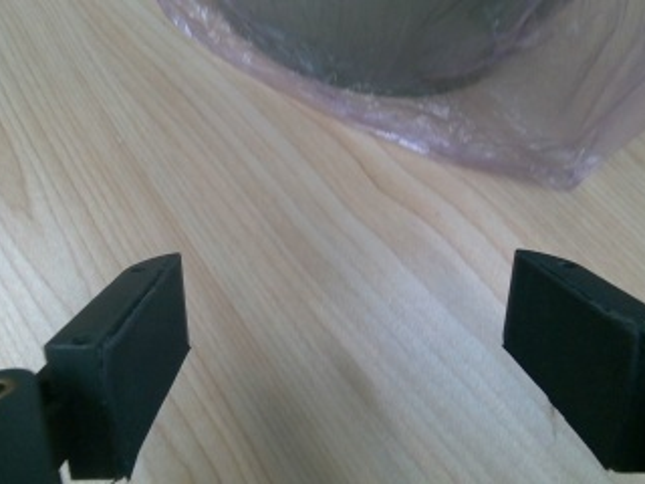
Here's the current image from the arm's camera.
point (277,259) or point (531,315) farther away: point (277,259)
camera depth of point (210,291) (millimetres): 140
point (414,107) or point (43,269) nearer camera: point (43,269)
point (97,398) camera range (millimetres): 61
distance from camera to point (458,269) (millimetres): 158
point (210,291) to point (531,315) dist (millimetres): 93
